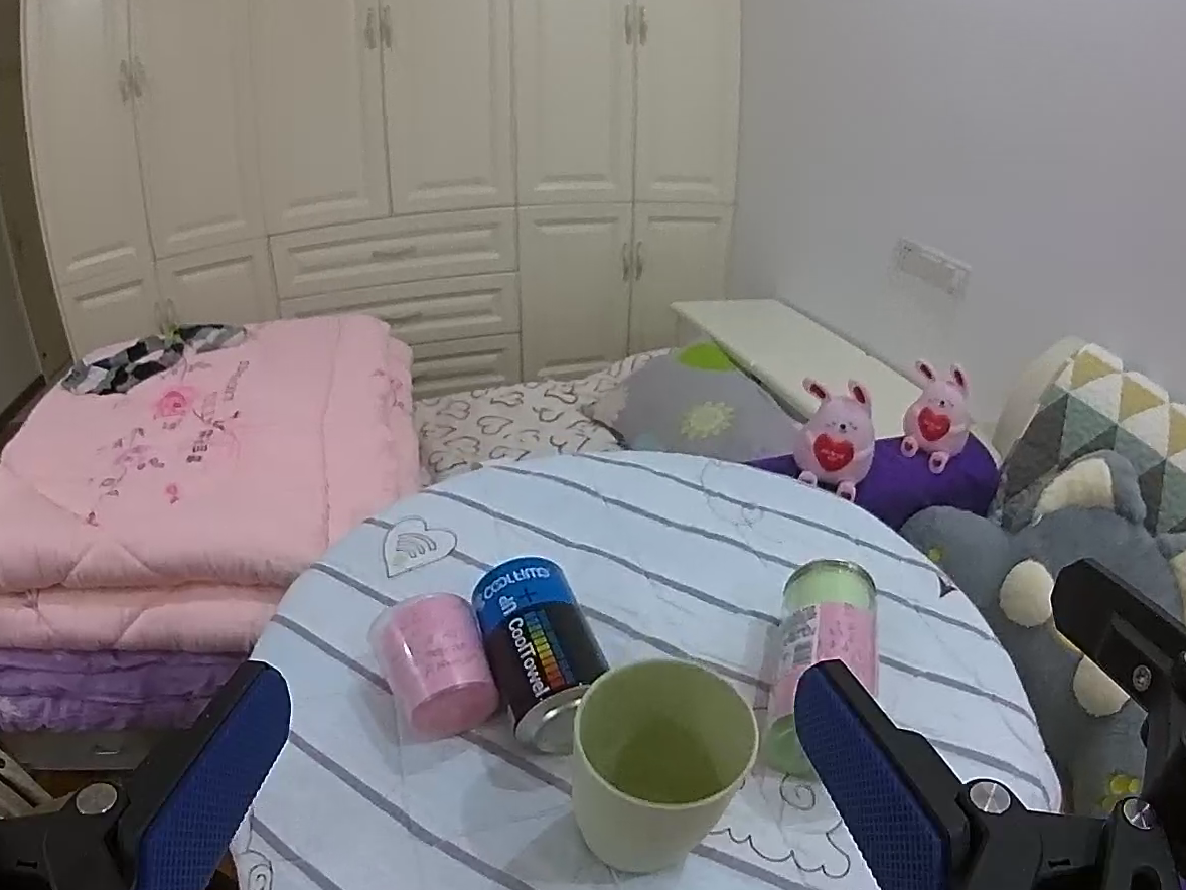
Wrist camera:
[request] What is the direct line distance between the green cup at [662, 776] and the dark can at [537, 650] (millimeters)? Number only.
[reply] 101
[request] Tell me the width of the dark can in the real world. Answer in millimeters. Number only.
[reply] 65
[request] Range to the dark can (millimeters)? Number only.
[reply] 342
